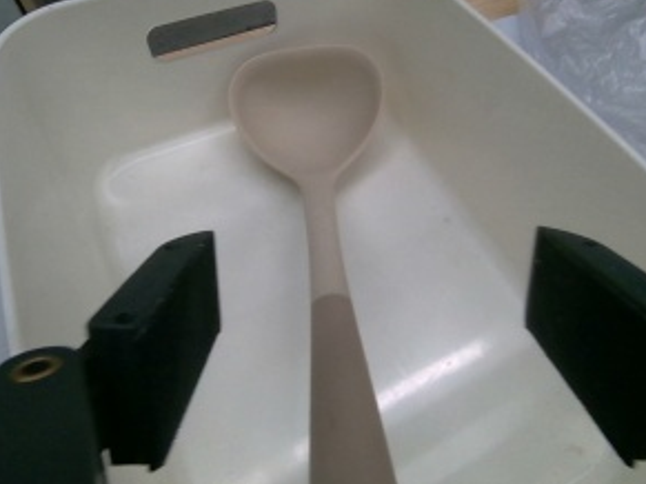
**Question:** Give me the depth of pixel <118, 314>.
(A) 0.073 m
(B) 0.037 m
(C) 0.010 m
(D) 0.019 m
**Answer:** A

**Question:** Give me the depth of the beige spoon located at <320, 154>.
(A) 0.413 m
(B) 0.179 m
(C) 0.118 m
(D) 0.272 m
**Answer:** D

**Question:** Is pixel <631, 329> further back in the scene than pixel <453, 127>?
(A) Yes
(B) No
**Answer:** B

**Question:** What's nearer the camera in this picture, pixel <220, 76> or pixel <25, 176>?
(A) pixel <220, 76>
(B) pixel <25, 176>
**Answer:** B

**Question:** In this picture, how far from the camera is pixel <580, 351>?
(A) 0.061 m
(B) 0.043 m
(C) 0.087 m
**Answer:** C

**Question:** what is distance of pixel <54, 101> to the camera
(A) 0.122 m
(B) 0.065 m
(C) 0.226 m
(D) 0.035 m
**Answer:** C

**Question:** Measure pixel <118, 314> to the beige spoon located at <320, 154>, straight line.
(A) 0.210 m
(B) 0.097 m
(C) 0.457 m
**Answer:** A

